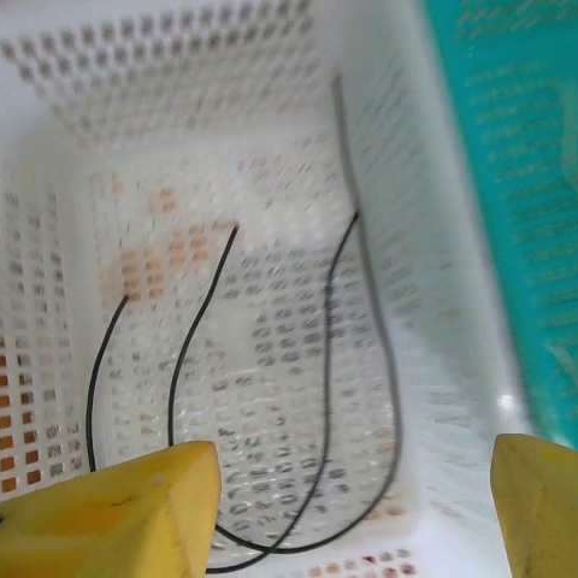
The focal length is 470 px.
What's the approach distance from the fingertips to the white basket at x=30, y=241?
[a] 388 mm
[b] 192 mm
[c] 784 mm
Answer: b
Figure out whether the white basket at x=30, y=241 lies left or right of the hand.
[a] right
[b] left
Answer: b
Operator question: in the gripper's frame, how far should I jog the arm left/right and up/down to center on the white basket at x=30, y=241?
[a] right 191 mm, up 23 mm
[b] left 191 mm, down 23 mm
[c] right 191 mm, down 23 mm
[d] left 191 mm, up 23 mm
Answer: b
